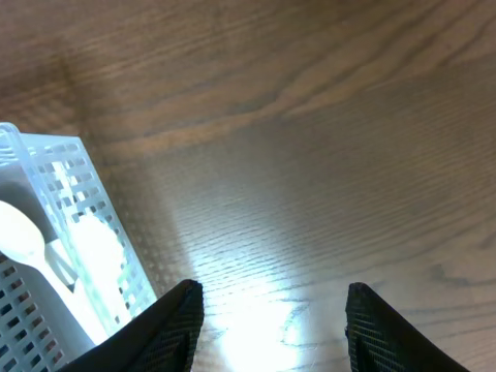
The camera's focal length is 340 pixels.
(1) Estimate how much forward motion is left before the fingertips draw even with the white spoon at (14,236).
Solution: About 0.174 m along the axis.
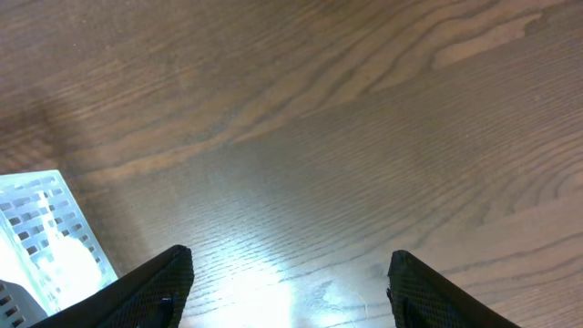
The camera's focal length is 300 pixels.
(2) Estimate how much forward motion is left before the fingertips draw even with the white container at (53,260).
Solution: About 0.125 m along the axis.
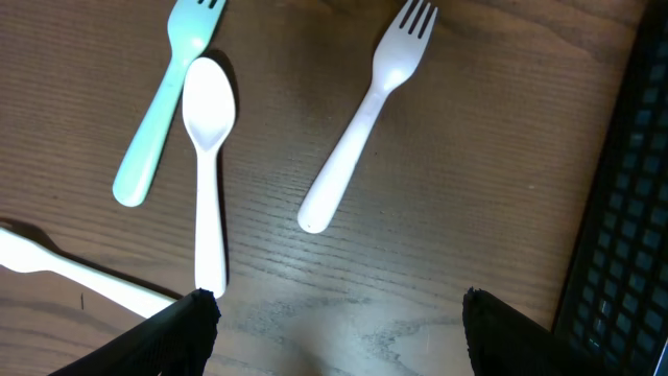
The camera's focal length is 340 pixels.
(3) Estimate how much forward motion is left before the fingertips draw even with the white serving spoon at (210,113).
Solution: About 0.135 m along the axis.
